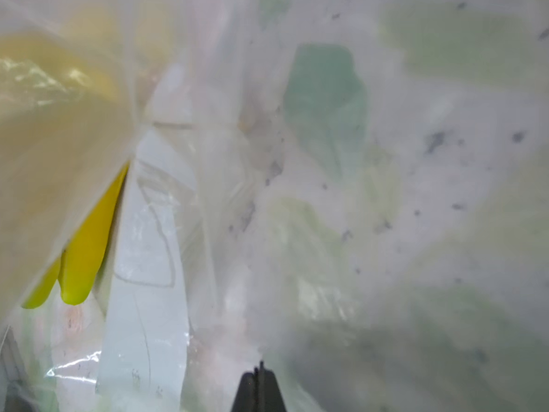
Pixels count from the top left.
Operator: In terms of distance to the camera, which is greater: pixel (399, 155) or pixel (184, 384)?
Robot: pixel (184, 384)
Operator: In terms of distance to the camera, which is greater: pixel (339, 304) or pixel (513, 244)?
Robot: pixel (339, 304)
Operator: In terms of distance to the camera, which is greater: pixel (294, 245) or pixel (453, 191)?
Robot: pixel (294, 245)
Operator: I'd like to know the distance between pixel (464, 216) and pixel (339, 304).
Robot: 4.0 cm
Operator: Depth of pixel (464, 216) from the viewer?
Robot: 7.8 cm
